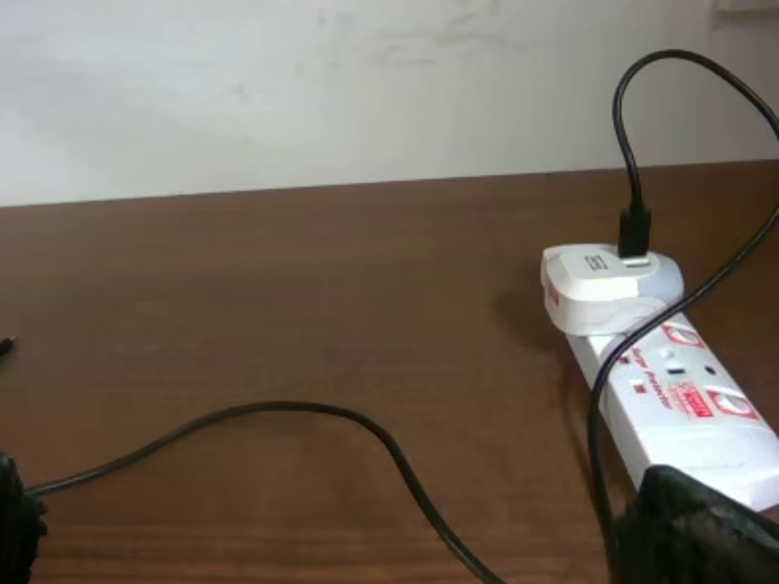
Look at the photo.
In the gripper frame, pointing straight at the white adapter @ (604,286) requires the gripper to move down.
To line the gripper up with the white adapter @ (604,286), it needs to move 15 cm right.
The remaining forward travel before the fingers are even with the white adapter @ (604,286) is 24 cm.
